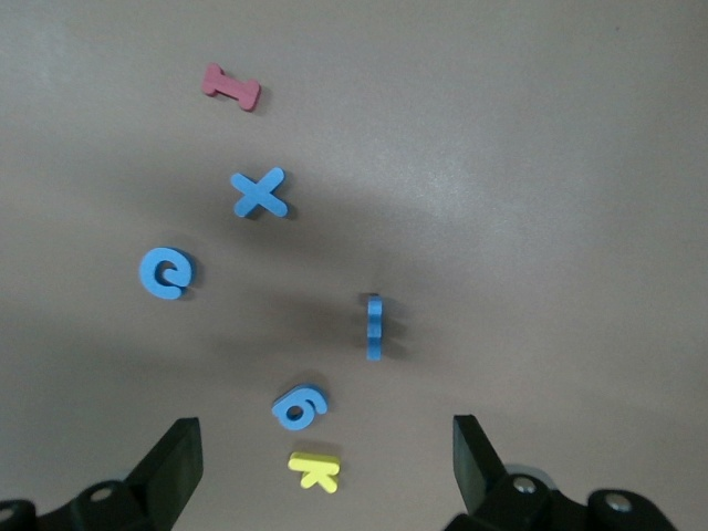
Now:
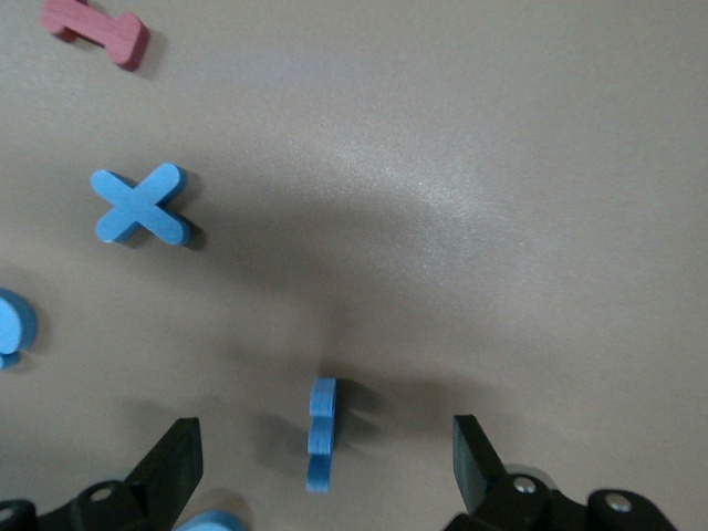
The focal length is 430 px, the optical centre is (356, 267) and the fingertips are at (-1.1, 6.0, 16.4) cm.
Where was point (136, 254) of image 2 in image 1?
[257, 225]
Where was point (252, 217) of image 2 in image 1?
[327, 198]
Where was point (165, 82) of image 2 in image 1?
[271, 118]
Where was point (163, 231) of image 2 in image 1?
[274, 209]
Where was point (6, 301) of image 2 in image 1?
[182, 255]
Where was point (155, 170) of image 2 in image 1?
[269, 172]
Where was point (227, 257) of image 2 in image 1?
[312, 223]
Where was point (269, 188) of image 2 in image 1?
[336, 180]
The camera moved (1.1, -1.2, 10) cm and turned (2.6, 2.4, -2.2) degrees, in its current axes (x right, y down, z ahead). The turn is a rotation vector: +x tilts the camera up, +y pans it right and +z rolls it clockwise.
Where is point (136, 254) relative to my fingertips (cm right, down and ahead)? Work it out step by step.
In image 1: (257, 225)
Lens distortion: small
Without the rotation = (257, 225) rotated by (-2.6, -2.4, 2.2) degrees = (240, 240)
Shift in x = 240 - 136 = 104 px
Pixels from centre = 240 - 356 = -116 px
Depth = (focal length · move right - pixels from centre · move ahead) / shift = (430 · 1.1 - (-116) · 10) / 104 = (473 - (-1160)) / 104 = 1633 / 104 = 15.7 cm
Right of the camera = (x - centre x) · depth / focal length = (136 - 356) · 15.7 / 430 = -8.0 cm
Down from the camera = (y - centre y) · depth / focal length = (254 - 267) · 15.7 / 430 = -0.5 cm
From the fingertips = (right, down, depth) - fingertips = (-8.0, -0.5, 15.7) - (-1.1, 6.0, 16.4) = (-6.9, -6.5, -0.7) cm
Between the fingers? no
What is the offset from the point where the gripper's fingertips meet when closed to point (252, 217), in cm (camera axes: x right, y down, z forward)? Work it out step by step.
In image 1: (327, 198)
Lens distortion: small
Without the rotation = (327, 198) rotated by (-2.6, -2.4, 2.2) degrees = (311, 216)
Shift in x = 311 - 252 = 59 px
Pixels from centre = 311 - 356 = -45 px
Depth = (focal length · move right - pixels from centre · move ahead) / shift = (430 · 1.1 - (-45) · 10) / 59 = (473 - (-450)) / 59 = 923 / 59 = 15.6 cm
Right of the camera = (x - centre x) · depth / focal length = (252 - 356) · 15.6 / 430 = -3.8 cm
Down from the camera = (y - centre y) · depth / focal length = (217 - 267) · 15.6 / 430 = -1.8 cm
From the fingertips = (right, down, depth) - fingertips = (-3.8, -1.8, 15.6) - (-1.1, 6.0, 16.4) = (-2.7, -7.8, -0.8) cm
Between the fingers? no
